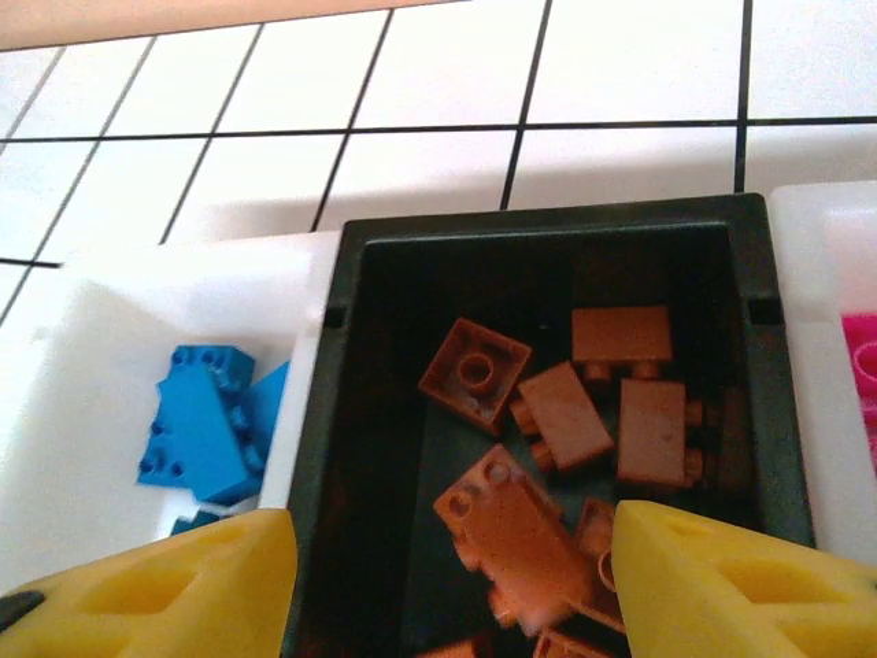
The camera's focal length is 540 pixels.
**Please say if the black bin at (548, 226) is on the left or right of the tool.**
right

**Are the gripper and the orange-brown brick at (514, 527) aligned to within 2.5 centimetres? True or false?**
false

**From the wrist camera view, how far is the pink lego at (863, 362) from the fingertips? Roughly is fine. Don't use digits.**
fifteen centimetres

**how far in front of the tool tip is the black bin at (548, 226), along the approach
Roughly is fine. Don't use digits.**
eight centimetres

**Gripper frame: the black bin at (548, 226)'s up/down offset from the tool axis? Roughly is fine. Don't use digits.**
up: three centimetres

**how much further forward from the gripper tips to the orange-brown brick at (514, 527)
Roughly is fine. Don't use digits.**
five centimetres

